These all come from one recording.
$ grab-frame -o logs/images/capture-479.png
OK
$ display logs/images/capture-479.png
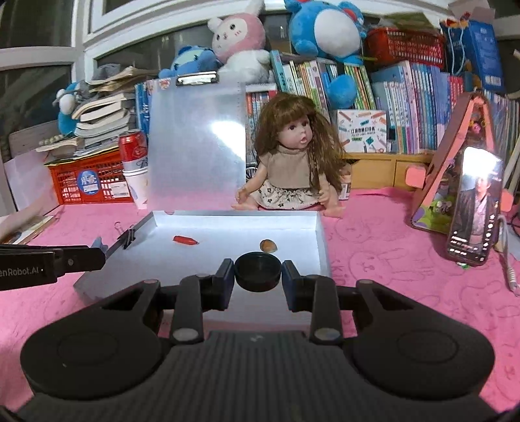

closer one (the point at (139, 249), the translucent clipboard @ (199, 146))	point at (139, 249)
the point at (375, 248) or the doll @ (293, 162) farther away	doll @ (293, 162)
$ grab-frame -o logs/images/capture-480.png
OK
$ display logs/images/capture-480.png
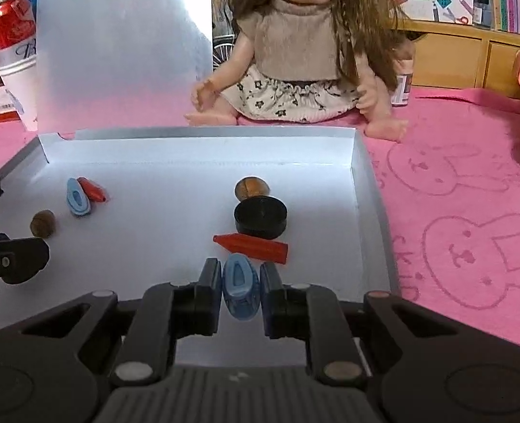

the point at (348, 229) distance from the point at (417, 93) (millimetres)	264
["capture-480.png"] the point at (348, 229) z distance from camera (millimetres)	229
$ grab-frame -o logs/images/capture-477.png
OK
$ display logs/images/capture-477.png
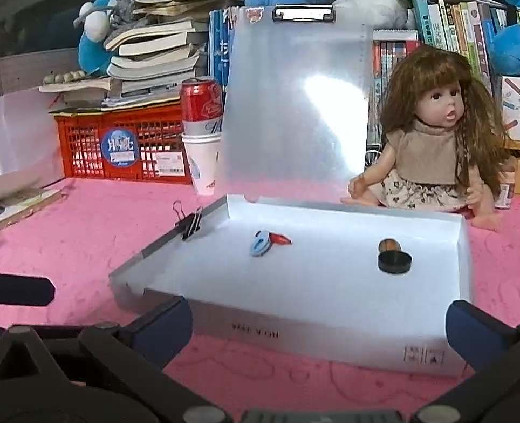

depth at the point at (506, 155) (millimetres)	480
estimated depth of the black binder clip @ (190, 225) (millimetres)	458
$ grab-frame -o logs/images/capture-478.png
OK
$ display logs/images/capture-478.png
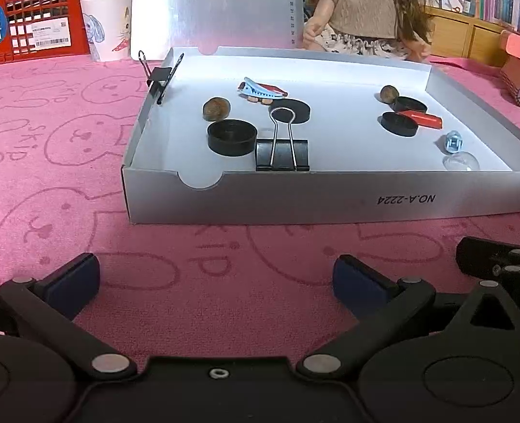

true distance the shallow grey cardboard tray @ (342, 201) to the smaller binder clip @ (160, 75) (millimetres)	176
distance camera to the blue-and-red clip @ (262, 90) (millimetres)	301
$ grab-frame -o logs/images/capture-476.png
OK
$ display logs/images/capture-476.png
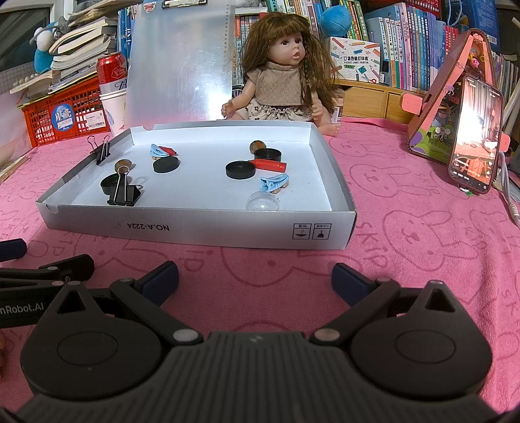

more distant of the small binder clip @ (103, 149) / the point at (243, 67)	point at (243, 67)
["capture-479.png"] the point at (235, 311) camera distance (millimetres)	240
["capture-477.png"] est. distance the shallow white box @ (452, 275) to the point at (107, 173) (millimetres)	695
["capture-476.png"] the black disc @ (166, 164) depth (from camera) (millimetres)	284
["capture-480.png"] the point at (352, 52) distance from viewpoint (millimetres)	311
